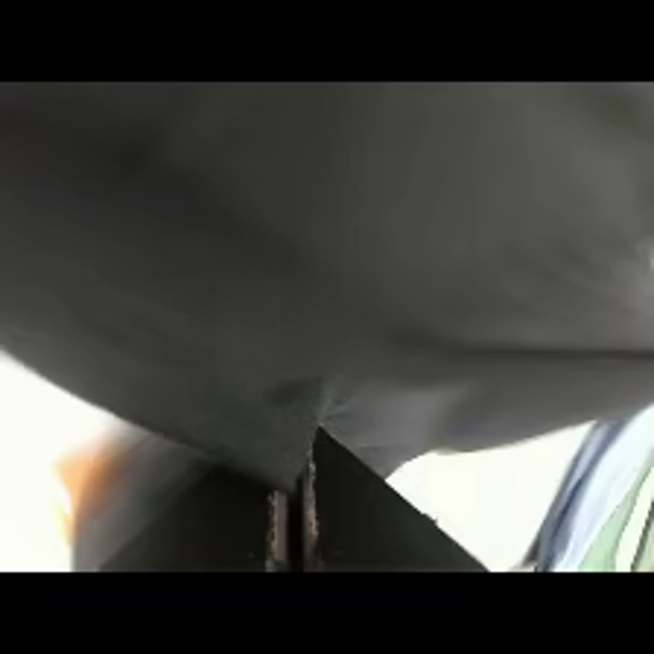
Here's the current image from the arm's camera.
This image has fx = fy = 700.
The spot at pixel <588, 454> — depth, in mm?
748 mm, roughly.
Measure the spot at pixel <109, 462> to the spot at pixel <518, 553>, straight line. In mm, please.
I get 575 mm.
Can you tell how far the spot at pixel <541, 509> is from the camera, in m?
Close to 0.719 m.
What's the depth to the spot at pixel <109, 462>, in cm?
I'd say 25.3 cm.
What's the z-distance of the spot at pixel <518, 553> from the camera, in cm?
71.9 cm.
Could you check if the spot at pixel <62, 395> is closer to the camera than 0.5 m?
yes
